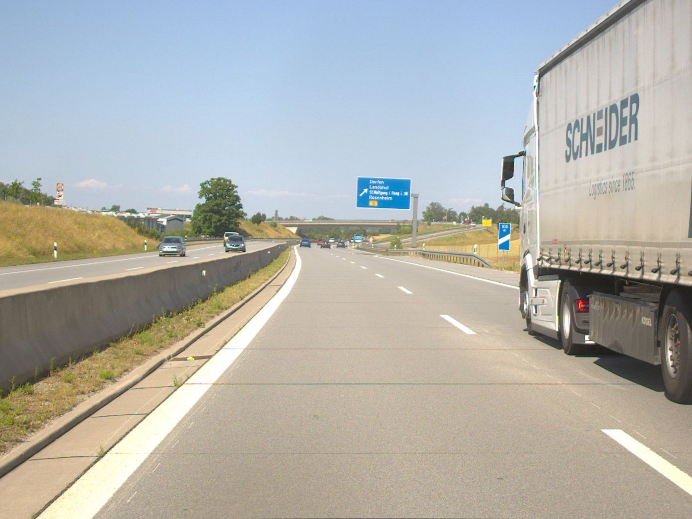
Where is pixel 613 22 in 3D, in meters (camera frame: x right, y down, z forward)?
(3.01, -2.64, 16.58)

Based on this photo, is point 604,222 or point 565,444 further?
point 604,222

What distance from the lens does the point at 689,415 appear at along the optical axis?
12812mm

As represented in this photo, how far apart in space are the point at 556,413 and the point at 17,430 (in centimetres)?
467

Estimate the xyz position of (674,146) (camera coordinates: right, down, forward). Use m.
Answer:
(3.06, -1.04, 13.72)

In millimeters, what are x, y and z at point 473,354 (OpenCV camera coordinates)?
(1662, 1227, 19226)

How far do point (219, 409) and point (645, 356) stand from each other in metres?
4.65

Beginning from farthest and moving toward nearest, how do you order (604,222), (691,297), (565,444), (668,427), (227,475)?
(604,222) → (691,297) → (668,427) → (565,444) → (227,475)

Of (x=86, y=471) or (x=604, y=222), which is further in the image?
(x=604, y=222)

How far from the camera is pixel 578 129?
19.2 metres

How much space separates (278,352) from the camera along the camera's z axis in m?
19.7

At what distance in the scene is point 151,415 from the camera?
42.2 feet

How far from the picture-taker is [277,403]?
45.0ft

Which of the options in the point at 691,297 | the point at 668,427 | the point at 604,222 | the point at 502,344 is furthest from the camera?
the point at 502,344

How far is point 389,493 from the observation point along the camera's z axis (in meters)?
8.90

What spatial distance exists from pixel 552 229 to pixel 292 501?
1376 centimetres

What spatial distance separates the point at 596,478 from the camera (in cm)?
953

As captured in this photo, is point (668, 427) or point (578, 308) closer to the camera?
point (668, 427)

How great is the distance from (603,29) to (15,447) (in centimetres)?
945

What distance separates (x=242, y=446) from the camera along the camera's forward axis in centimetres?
1083

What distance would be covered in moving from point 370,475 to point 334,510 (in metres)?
1.21

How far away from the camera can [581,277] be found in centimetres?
2123

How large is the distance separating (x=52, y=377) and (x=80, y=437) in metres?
3.28
